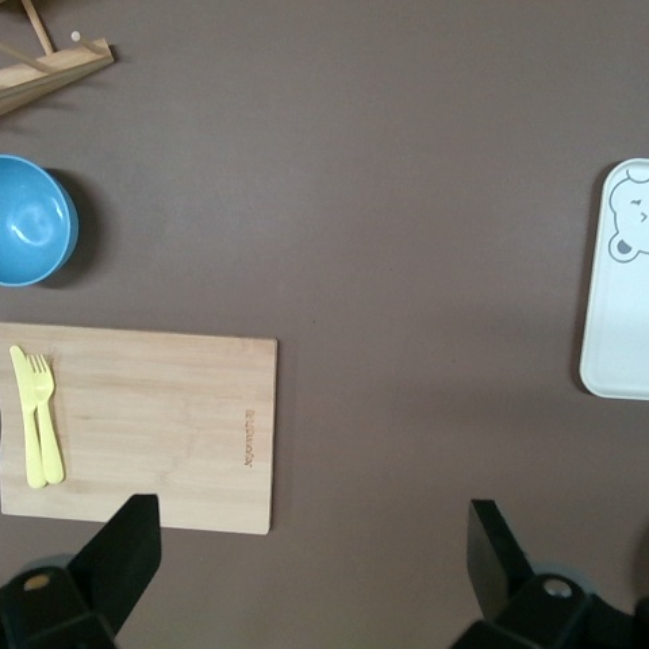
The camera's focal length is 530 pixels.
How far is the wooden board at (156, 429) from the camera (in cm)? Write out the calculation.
Physical size: about 32.4 cm
Edges: (1, 420), (272, 437)
Apparent size = sqrt((272 - 1)^2 + (437 - 420)^2) = 272 px
Depth = focal length * physical size / apparent size = 530 * 32.4 / 272 = 63.1 cm
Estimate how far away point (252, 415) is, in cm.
60.8
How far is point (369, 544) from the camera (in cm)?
64.3
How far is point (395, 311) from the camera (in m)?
0.60
